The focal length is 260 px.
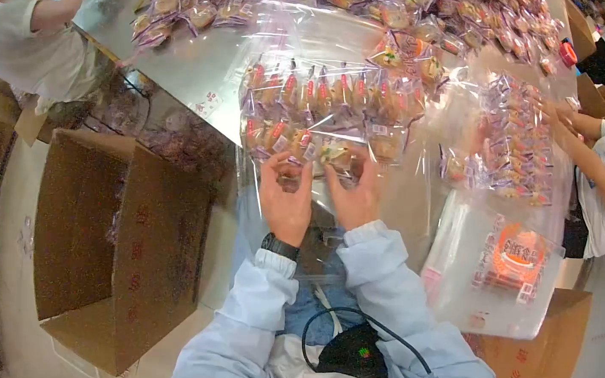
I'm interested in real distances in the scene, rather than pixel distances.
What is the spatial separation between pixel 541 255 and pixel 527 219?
101 mm

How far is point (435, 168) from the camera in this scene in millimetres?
473

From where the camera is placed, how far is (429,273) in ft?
1.380

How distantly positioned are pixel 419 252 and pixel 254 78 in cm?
43.7

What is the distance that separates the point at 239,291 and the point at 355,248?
181 millimetres

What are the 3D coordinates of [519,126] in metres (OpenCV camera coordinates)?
(0.487, -0.148, 0.429)

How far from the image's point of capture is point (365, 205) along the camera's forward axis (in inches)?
15.76

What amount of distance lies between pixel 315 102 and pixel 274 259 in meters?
0.262

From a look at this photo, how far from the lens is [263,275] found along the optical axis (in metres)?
0.339

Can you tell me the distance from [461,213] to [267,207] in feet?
1.184

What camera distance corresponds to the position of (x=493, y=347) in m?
0.623

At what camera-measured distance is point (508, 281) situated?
0.413m

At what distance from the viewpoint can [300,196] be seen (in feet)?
1.287

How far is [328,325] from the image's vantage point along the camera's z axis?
449 mm

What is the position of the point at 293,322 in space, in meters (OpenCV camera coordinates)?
(-0.020, 0.246, 0.441)

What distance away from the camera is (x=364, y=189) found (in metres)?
0.401

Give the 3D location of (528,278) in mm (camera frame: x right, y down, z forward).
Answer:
(518, 208, 410)
